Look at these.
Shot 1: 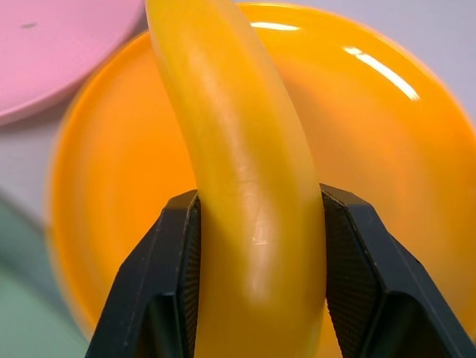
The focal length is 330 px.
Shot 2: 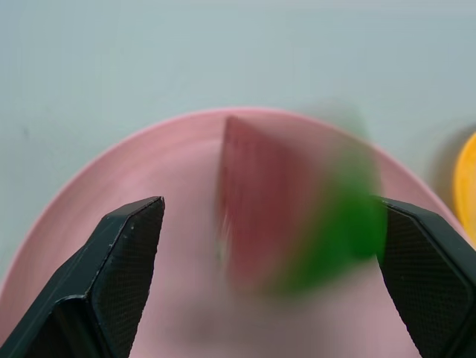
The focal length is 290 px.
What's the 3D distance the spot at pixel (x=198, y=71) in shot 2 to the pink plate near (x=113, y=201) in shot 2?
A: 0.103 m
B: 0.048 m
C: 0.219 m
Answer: A: 0.103 m
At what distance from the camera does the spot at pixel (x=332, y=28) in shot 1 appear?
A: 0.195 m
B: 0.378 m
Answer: A: 0.195 m
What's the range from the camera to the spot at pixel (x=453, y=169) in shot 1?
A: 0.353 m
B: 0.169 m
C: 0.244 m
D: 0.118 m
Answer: B: 0.169 m
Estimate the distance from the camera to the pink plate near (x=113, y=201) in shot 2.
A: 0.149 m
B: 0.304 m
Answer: A: 0.149 m
